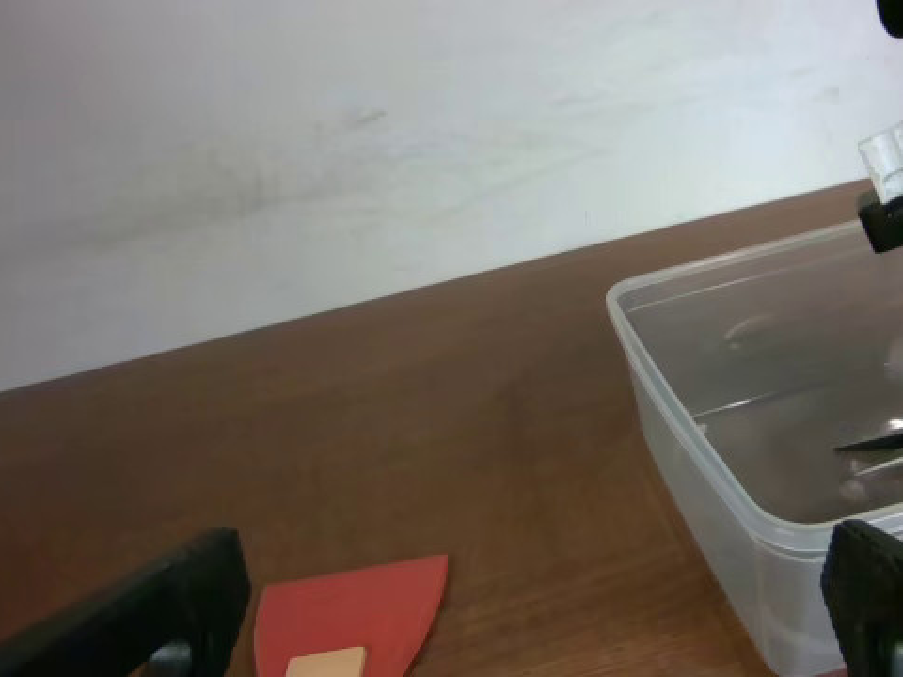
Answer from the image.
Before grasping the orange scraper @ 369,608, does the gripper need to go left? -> yes
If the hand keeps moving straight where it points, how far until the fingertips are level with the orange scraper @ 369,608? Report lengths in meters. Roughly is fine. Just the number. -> 0.13
